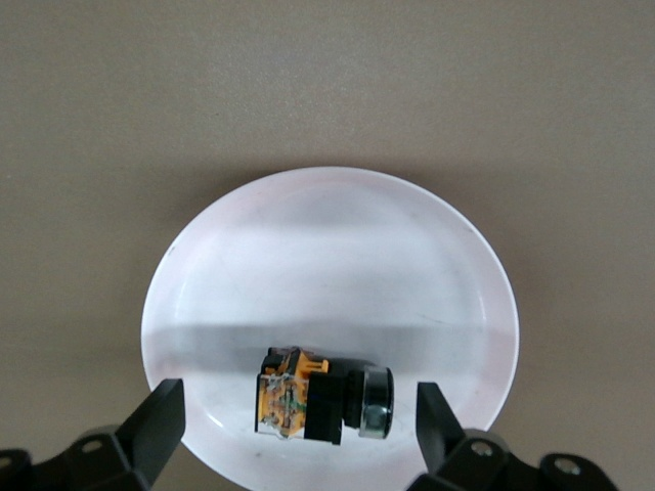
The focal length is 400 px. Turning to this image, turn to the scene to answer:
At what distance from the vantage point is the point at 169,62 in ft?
0.59

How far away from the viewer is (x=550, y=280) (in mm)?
205

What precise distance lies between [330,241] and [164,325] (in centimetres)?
9.3

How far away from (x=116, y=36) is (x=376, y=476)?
0.859ft

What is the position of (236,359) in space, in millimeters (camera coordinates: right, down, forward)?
(-50, 61, 214)

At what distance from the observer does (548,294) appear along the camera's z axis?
20.7 cm

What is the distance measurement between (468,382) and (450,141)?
126 mm

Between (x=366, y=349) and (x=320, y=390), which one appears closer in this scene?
(x=320, y=390)

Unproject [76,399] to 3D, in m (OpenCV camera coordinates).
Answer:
(-0.145, 0.087, 0.223)

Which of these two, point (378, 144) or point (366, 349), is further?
point (366, 349)

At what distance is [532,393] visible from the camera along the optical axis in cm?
22.1

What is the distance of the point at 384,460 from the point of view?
8.87 inches

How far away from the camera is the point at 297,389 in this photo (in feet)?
0.62

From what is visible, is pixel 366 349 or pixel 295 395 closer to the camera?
pixel 295 395

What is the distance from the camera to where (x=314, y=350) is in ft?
0.70

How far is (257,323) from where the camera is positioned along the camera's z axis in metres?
0.21

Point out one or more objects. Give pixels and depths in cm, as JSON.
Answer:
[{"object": "orange switch", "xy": [317, 395], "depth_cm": 18.8}]

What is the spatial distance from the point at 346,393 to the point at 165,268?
0.344 feet
